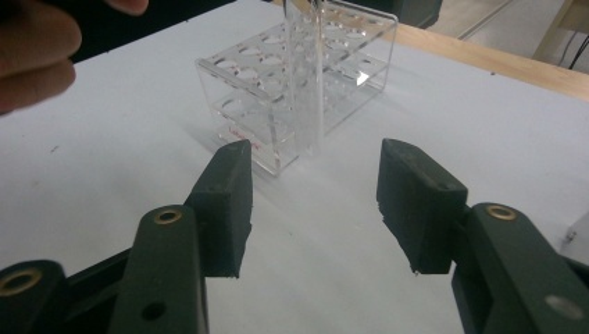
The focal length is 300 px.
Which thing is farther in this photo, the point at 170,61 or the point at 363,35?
the point at 170,61

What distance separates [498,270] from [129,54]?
0.45 meters

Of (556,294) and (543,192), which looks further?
(543,192)

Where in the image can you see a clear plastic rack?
(299,84)

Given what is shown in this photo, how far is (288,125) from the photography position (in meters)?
0.22

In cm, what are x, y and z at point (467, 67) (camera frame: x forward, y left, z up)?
(33.2, -19.2, 11.0)

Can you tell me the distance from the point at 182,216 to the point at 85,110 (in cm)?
31.3

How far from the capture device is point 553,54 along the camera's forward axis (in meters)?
1.22

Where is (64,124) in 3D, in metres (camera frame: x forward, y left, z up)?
(0.295, 0.226, 0.042)

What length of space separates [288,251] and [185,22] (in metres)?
0.41

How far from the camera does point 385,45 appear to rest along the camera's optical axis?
378 millimetres

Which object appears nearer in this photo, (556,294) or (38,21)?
(556,294)

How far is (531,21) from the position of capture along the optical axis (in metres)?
1.97

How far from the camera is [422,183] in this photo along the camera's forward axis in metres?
0.08

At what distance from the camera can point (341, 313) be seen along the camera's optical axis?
168 mm

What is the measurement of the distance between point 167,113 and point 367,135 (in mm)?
196

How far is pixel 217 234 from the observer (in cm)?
7.7

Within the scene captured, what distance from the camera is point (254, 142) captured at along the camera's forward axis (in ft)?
0.77
